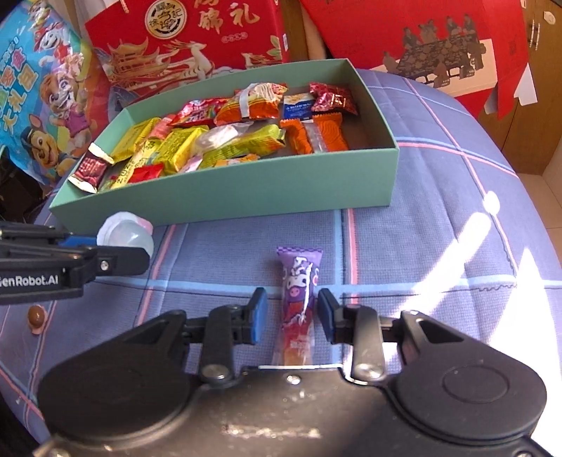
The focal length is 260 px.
Q1. how far away is the spot at column 406, row 258 from the camera in this shot
A1. 178 mm

Q2. Does the camera see the spot at column 436, row 248 from a shorter distance than the spot at column 189, row 87? Write 1 for yes and 0 for no.
A2. 1

Q3. Which object lies further away from the lens, the spot at column 95, row 114 or the spot at column 426, row 307?
A3. the spot at column 95, row 114

Q4. How far from the camera would you say the spot at column 482, row 146 is?
A4. 281 mm

Q5. Please report the distance between the lens and the spot at column 150, row 129.
A5. 346 mm

Q6. Can you estimate how far the spot at column 150, row 129 is from the spot at column 482, row 146?
A6. 498 mm

